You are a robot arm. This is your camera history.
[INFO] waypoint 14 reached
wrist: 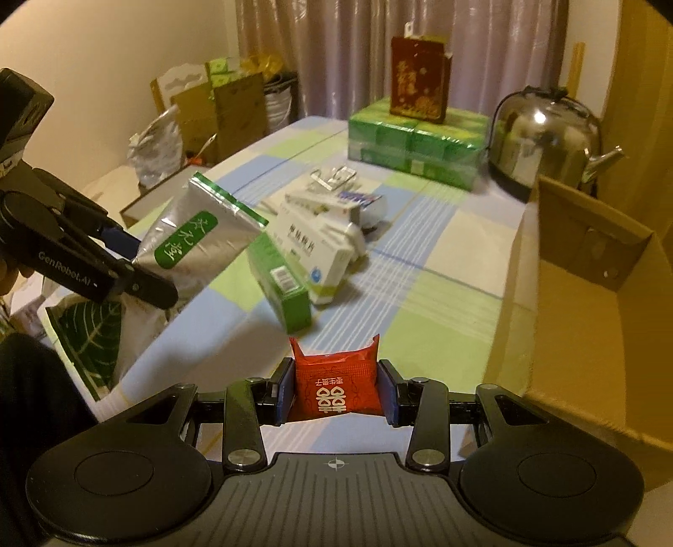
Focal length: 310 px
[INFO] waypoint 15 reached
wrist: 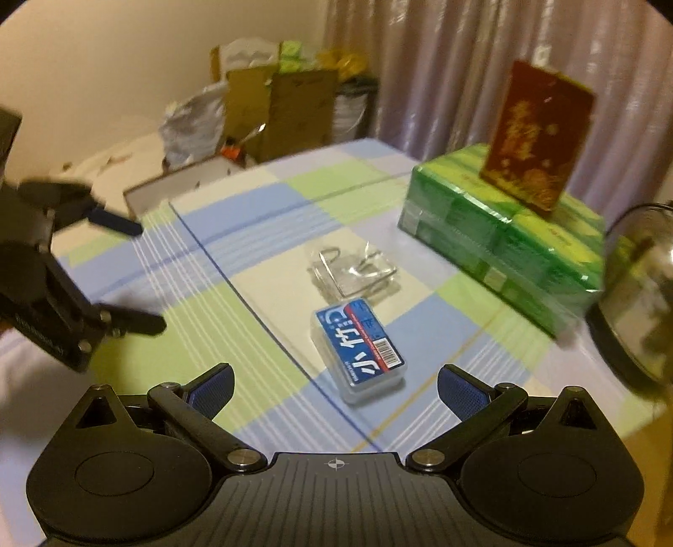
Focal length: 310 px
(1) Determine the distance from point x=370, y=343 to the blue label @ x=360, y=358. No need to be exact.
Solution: My estimate is 16 mm.
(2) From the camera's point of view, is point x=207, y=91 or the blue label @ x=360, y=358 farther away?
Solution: point x=207, y=91
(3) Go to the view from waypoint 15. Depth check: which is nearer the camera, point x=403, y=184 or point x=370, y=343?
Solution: Looks like point x=370, y=343.
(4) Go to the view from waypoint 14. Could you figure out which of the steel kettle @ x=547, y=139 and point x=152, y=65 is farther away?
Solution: Point x=152, y=65 is further.
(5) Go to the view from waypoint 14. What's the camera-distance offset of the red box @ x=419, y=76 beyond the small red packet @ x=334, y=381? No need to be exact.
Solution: 333 mm.
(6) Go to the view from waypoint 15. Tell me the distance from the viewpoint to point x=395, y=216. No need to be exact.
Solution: Somewhere near 430 mm.
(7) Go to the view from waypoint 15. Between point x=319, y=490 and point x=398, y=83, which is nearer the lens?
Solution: Looks like point x=319, y=490.
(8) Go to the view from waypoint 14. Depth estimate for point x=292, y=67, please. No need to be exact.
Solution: Roughly 1446 mm.
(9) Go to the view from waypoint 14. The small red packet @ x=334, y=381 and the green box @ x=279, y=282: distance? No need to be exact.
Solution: I get 189 mm.
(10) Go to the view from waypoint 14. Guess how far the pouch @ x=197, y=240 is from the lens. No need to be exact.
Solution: Somewhere near 219 mm.
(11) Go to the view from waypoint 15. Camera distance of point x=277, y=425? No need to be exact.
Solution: Roughly 224 mm from the viewpoint.
